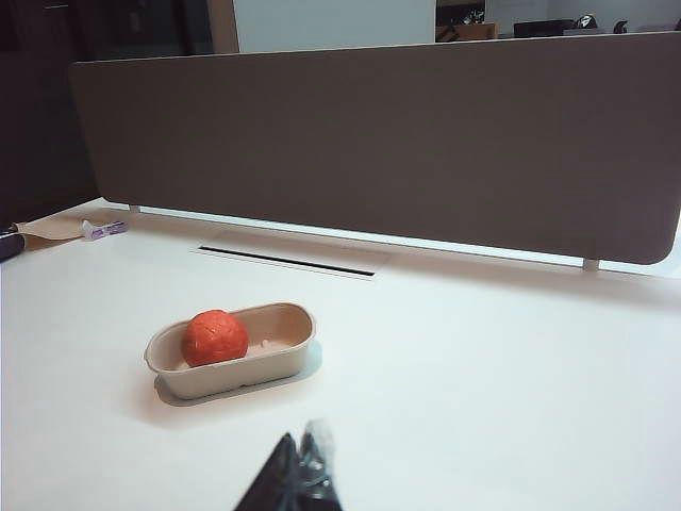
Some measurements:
**Tell me the distance between the spot at <615, 35> and the spot at <448, 474>. (in cm)**
58

**does the camera sit more than 40 cm from the spot at <119, 322>
Write 1 for yes and 0 for no.**
1

**What's the camera-distance offset of the spot at <502, 260> beyond the spot at <448, 474>? (in cm)**
40

**Depth estimate for the spot at <501, 207>, please. (in cm)**
79

